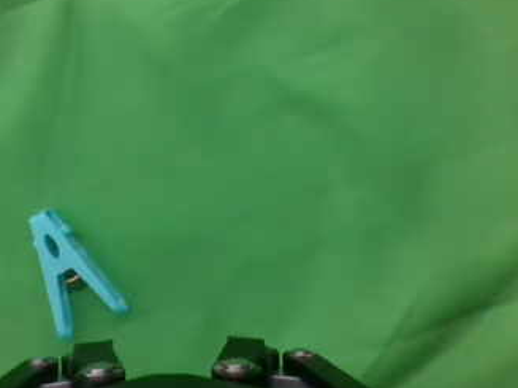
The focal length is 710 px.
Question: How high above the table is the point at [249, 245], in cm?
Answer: 0.0 cm

